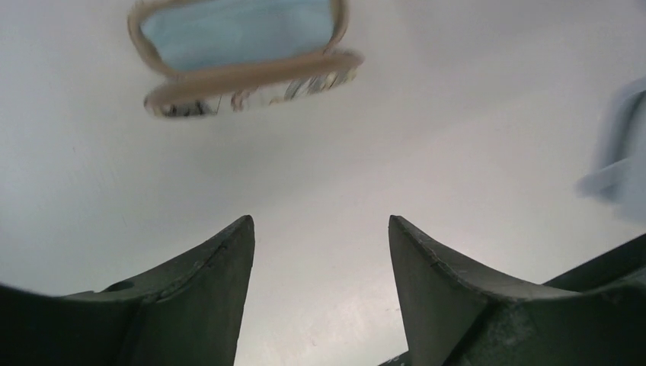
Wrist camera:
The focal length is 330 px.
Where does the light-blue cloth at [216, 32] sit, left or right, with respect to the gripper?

That's left.

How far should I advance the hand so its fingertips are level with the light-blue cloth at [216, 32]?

16.2 centimetres or so.

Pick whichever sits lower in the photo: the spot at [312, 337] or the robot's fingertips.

The spot at [312, 337] is lower in the photo.

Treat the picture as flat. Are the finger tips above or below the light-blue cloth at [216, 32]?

The finger tips appear below the light-blue cloth at [216, 32] in the picture.

